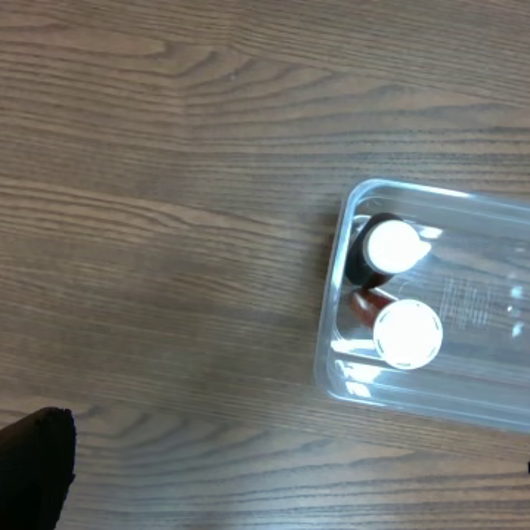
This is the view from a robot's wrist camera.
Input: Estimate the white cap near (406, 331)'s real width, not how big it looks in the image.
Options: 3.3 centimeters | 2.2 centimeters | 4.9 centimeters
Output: 3.3 centimeters
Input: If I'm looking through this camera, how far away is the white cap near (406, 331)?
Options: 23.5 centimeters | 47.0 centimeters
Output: 23.5 centimeters
